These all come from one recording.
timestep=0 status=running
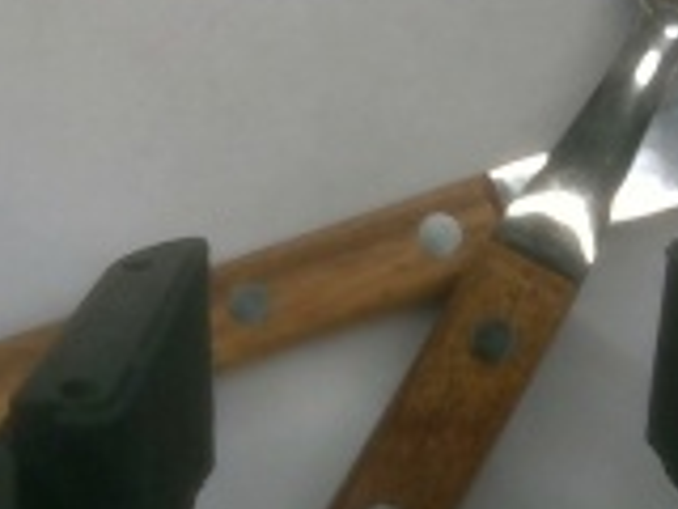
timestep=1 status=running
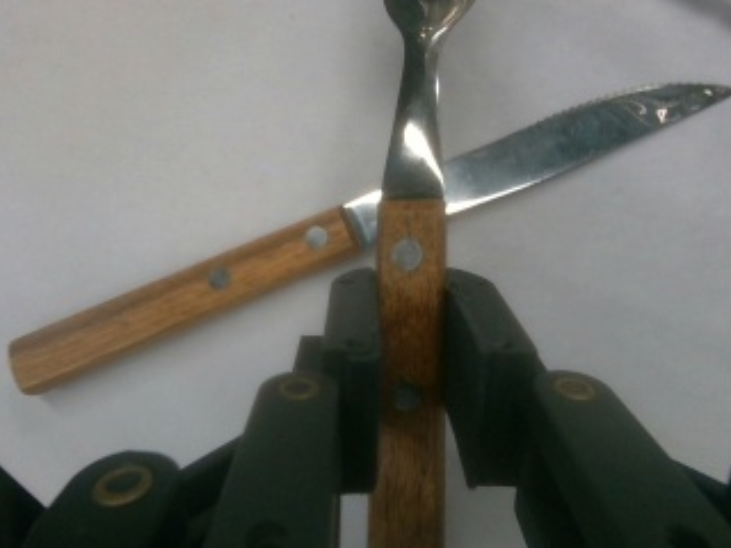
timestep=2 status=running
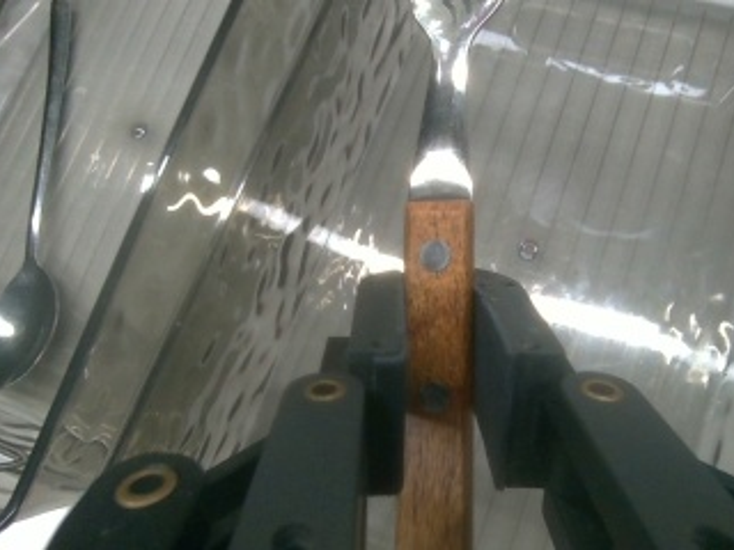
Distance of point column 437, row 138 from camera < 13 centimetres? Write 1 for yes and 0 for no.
1
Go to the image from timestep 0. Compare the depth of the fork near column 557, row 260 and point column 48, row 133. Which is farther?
point column 48, row 133
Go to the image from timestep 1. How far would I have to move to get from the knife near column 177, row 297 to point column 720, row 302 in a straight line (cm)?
14.1
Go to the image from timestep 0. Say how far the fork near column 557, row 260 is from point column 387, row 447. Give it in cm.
3.3
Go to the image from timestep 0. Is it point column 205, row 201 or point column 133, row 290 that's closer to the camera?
point column 133, row 290
